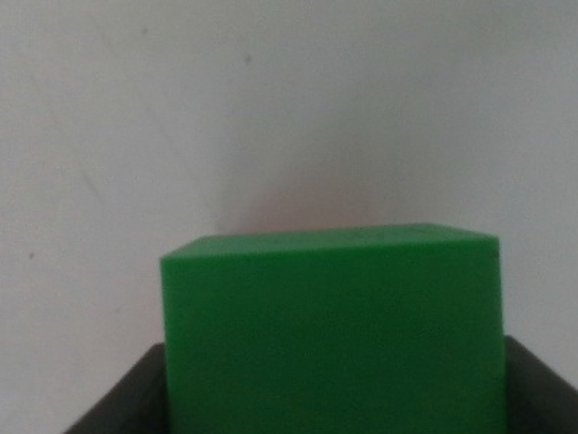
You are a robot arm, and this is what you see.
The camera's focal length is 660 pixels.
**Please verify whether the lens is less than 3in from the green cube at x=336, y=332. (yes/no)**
No

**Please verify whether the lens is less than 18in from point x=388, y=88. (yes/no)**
Yes

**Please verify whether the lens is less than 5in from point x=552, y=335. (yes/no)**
No

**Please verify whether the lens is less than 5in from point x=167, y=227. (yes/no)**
No

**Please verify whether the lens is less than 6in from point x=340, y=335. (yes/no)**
Yes

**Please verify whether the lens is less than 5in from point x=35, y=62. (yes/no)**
No

